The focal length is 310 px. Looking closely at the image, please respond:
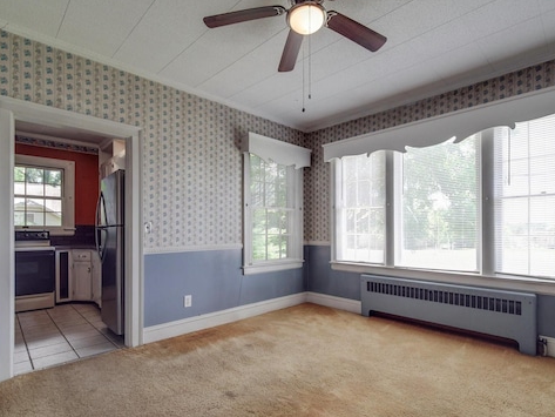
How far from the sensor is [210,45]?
8.53 feet

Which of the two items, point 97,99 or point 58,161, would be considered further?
point 58,161

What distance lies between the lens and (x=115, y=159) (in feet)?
12.7

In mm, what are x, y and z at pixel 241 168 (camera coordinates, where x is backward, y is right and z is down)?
(-3837, -437, -464)

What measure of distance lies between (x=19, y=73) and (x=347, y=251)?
145 inches

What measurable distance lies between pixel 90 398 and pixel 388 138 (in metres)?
3.64

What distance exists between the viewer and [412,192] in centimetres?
356

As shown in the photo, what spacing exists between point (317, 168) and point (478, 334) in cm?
276

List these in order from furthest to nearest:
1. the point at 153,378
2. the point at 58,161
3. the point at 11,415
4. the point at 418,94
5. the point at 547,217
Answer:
the point at 58,161, the point at 418,94, the point at 547,217, the point at 153,378, the point at 11,415

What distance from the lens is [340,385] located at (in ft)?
6.81

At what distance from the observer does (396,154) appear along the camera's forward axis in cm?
371

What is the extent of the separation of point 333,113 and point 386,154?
888 mm

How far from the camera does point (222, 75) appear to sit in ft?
10.2

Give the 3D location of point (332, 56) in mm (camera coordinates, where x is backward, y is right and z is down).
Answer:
(-2749, 470, -1267)

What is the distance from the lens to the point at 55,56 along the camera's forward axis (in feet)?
8.53

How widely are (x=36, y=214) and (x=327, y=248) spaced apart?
4429 millimetres

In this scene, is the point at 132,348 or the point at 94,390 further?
the point at 132,348

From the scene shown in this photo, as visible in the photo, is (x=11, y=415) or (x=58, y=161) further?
(x=58, y=161)

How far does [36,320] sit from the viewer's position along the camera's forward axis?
3.76 meters

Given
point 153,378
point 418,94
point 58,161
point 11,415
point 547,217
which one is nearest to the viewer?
point 11,415

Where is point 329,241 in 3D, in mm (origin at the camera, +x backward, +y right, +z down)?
(-4279, 715, 471)

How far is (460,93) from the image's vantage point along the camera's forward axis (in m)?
3.22

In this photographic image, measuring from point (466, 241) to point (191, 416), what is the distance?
2.90 metres
